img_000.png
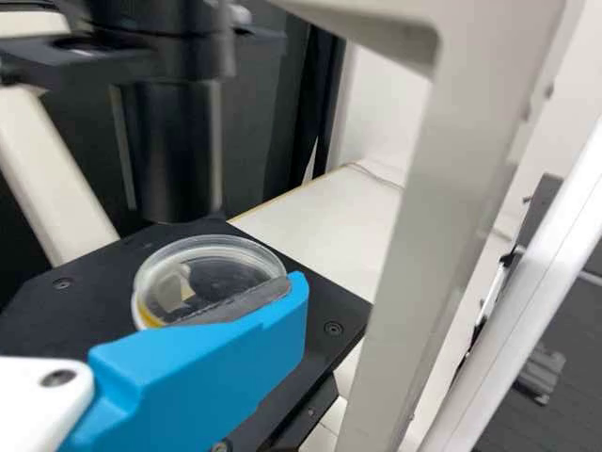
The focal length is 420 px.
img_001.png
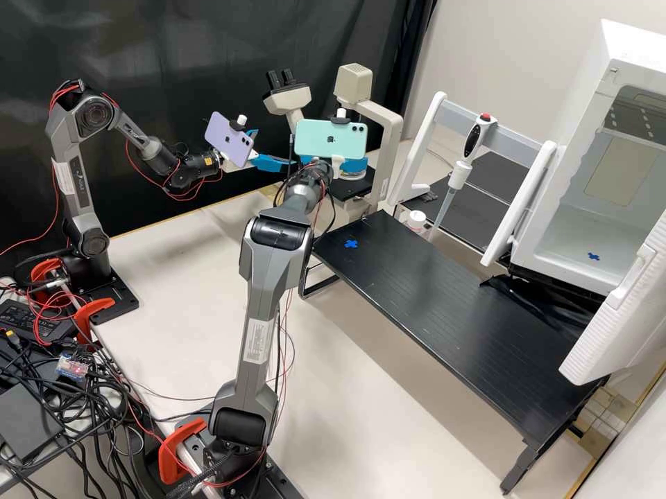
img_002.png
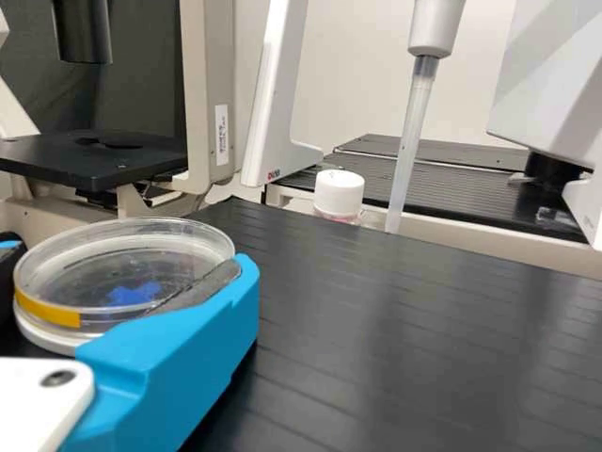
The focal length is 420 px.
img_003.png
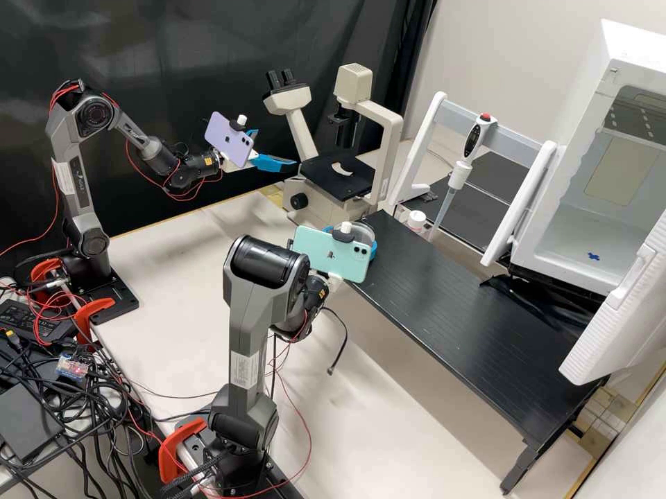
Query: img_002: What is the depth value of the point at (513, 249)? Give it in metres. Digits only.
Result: 0.333
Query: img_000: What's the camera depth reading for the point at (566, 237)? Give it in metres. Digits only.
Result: 0.182
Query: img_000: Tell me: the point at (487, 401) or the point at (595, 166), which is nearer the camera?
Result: point at (595, 166)
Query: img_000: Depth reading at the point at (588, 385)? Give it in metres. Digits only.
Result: 0.304
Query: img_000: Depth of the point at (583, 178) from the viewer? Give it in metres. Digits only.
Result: 0.177
